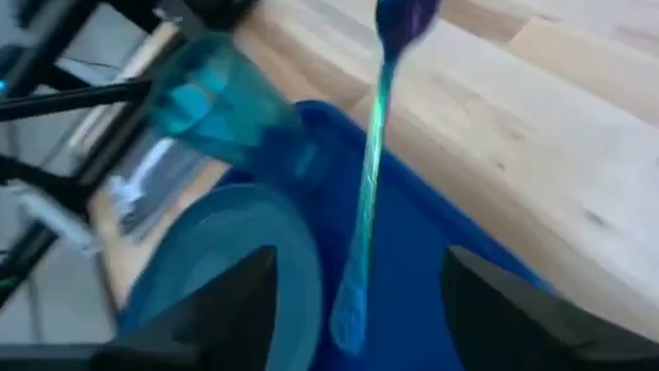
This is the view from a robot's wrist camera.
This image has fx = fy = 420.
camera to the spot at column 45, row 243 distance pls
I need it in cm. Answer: 66.5 centimeters
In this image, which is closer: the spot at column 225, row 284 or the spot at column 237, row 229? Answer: the spot at column 225, row 284
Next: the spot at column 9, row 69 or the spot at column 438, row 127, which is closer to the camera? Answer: the spot at column 438, row 127
